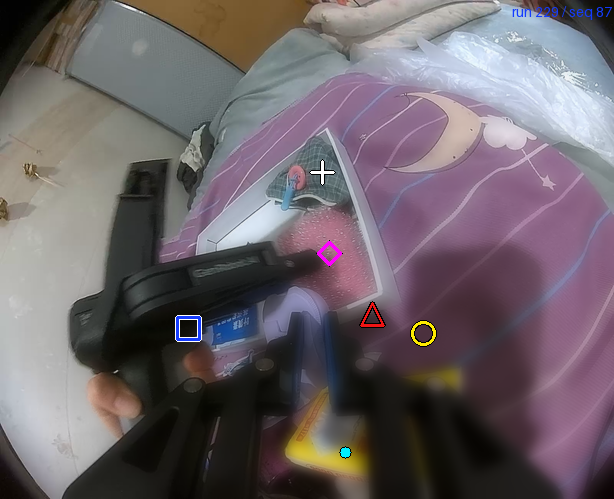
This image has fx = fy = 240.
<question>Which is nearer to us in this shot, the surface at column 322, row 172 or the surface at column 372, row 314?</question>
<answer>surface at column 372, row 314</answer>
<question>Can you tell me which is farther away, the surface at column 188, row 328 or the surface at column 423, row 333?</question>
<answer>surface at column 423, row 333</answer>
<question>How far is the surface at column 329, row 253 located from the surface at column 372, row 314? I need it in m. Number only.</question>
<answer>0.062</answer>
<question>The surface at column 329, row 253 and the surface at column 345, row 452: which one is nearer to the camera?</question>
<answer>surface at column 345, row 452</answer>
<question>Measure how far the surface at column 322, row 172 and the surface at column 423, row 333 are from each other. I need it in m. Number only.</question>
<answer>0.153</answer>
